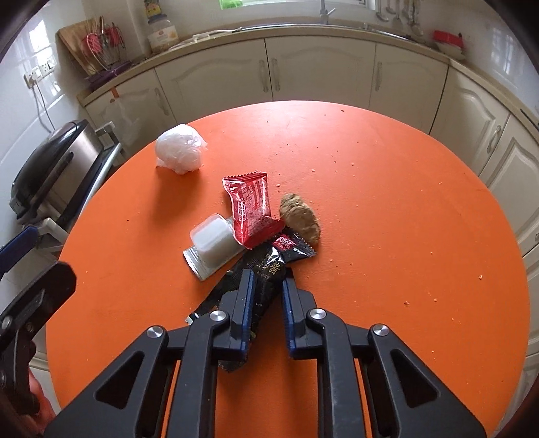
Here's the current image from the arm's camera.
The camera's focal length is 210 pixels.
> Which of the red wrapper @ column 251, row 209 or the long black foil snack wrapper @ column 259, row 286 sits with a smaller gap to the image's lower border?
the long black foil snack wrapper
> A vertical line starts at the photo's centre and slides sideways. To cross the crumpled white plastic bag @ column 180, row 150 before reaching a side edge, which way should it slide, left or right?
left
